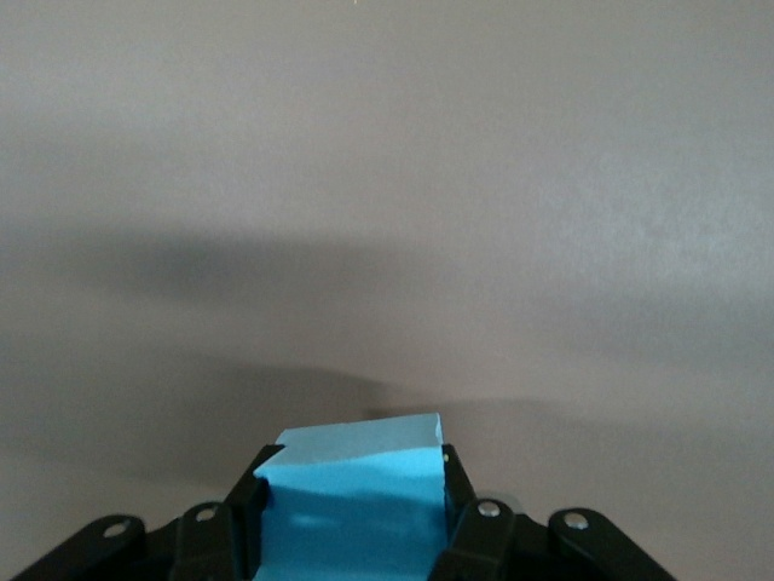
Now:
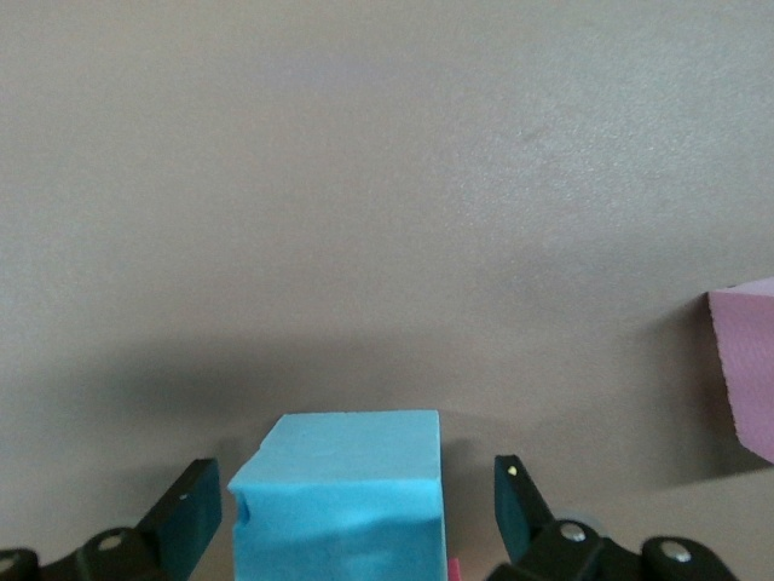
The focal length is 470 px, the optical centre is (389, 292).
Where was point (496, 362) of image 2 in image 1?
out of view
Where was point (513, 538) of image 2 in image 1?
on the gripper
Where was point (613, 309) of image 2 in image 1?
out of view
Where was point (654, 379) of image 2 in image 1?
out of view
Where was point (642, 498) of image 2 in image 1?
out of view
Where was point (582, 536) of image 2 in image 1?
on the gripper
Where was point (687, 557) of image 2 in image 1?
on the gripper
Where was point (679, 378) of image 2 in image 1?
out of view
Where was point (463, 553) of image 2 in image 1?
out of view
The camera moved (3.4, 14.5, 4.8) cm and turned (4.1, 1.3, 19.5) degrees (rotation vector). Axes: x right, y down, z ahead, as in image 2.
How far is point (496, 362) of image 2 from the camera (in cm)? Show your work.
Match in image 1: out of view, so can't triangulate
Estimated depth ≈ 18.0 cm
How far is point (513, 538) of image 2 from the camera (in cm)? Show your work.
Match in image 1: it moves with the camera, so can't triangulate
Estimated depth ≈ 12.7 cm
